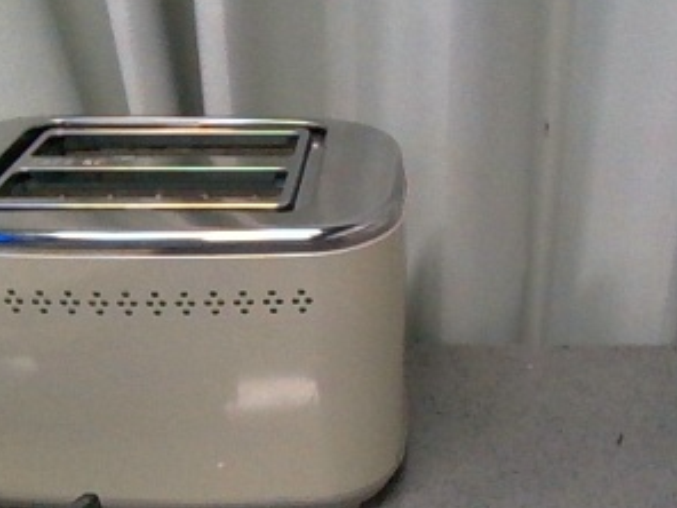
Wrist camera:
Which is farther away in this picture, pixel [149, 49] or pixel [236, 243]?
Pixel [149, 49] is the farther one.

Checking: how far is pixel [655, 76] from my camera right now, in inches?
Roughly 22.5 inches.

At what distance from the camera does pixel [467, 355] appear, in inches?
25.5 inches.

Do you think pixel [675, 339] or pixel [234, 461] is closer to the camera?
Pixel [234, 461] is nearer.

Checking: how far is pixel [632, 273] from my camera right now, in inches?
It's roughly 25.3 inches from the lens.

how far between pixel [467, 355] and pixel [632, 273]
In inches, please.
I'd say 5.2 inches.

